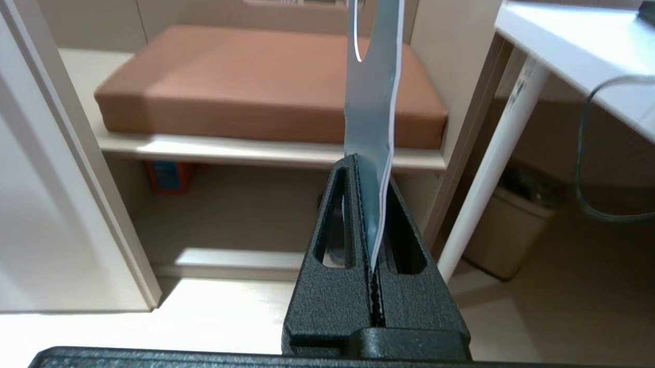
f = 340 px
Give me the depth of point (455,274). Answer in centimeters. 98.9 cm
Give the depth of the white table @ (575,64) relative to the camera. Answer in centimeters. 34.1 cm
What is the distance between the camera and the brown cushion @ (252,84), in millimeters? 688 mm
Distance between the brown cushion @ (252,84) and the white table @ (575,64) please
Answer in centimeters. 53.8 cm
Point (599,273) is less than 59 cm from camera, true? nope
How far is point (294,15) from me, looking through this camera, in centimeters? 96.1 cm
